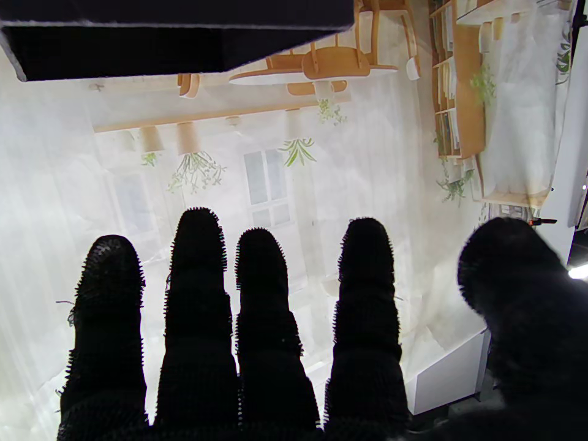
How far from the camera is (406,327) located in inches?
36.17

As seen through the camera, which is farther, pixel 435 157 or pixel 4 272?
pixel 435 157

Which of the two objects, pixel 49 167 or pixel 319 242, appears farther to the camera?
pixel 319 242

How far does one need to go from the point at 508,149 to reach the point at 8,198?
1302 mm

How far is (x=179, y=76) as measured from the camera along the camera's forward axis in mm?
520

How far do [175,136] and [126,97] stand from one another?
3.49 inches

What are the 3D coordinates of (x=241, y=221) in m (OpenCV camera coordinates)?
(-0.097, 0.002, 0.608)

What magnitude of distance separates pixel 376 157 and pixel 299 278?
1.072 ft

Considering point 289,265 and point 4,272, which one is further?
point 289,265

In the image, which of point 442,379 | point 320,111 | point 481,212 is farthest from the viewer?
point 442,379

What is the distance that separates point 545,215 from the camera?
170.6 centimetres

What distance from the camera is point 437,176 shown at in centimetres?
91.5

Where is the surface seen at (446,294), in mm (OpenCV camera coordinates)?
(446, 219, 1015)

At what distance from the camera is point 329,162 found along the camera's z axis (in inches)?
27.54

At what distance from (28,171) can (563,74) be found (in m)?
1.49

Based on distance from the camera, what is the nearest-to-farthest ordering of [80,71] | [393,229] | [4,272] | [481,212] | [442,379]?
[80,71], [4,272], [393,229], [481,212], [442,379]

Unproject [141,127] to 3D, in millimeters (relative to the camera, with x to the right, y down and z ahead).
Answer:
(-236, -144, 499)

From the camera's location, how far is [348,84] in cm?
70.6

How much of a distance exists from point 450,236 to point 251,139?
676 millimetres

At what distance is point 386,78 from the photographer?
0.77 metres

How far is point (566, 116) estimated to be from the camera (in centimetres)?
163.9

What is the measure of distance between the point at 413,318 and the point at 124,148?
82.3 cm

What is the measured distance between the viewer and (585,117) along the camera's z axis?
5.665 ft
